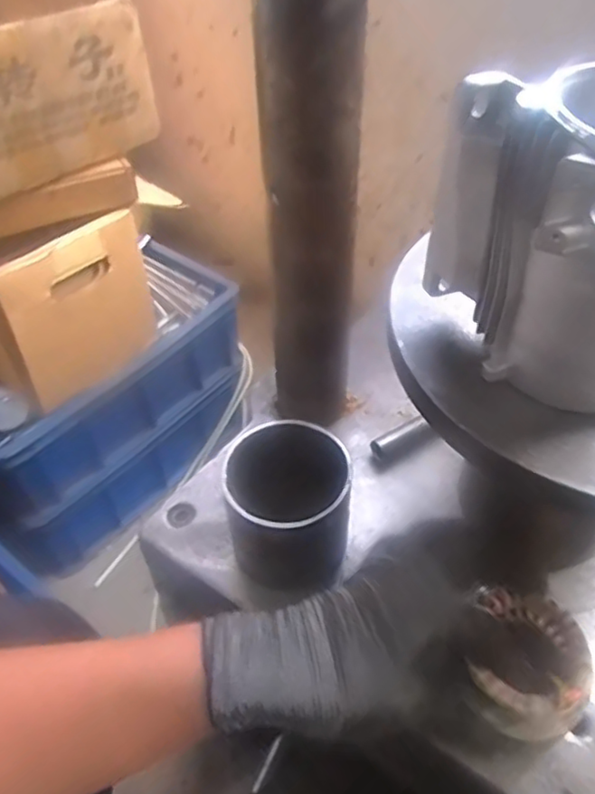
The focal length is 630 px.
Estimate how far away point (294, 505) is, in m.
0.420
